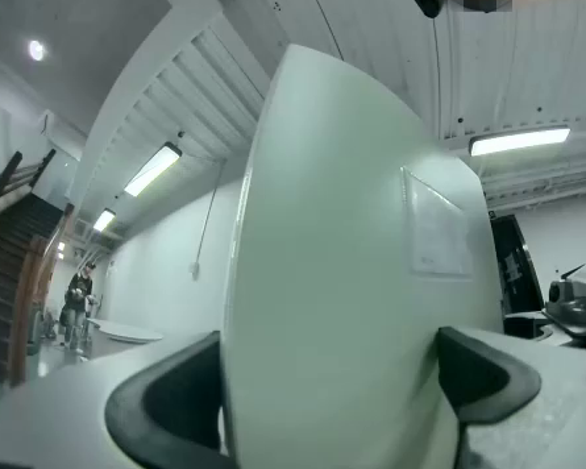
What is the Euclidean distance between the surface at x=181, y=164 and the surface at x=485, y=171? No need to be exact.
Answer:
15 ft
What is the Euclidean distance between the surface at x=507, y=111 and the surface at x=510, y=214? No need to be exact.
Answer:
12 ft
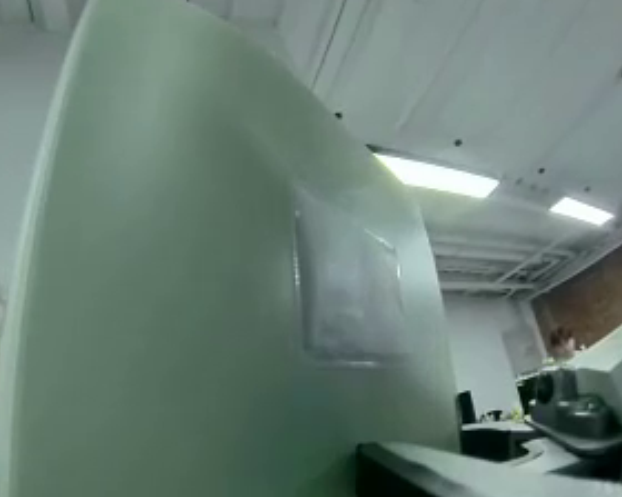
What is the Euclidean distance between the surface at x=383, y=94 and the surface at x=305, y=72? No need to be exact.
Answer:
2 ft
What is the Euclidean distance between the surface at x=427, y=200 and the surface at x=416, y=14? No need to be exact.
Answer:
7 ft
